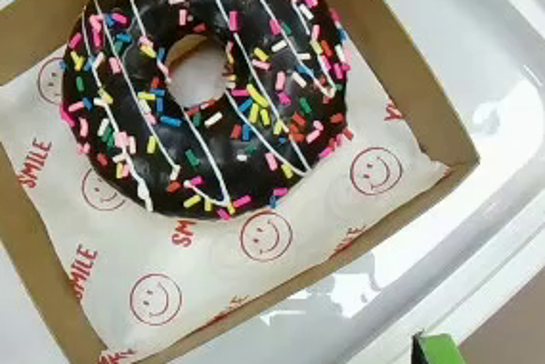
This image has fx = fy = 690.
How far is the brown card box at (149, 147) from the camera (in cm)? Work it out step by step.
True span ≈ 14.8 cm
Edges: (1, 235), (386, 8)
Apparent span = sqrt((386 - 1)^2 + (235 - 8)^2) = 447 px
Depth = focal length * true span / apparent span = 690 * 14.8 / 447 = 22.8 cm
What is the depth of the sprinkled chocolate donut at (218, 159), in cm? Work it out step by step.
True span ≈ 9.0 cm
Edges: (64, 76), (345, 76)
Apparent span = 345 - 64 = 281 px
Depth = focal length * true span / apparent span = 690 * 9.0 / 281 = 22.1 cm
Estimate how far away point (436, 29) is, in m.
0.23
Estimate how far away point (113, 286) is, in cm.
23.3
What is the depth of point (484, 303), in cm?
20.4
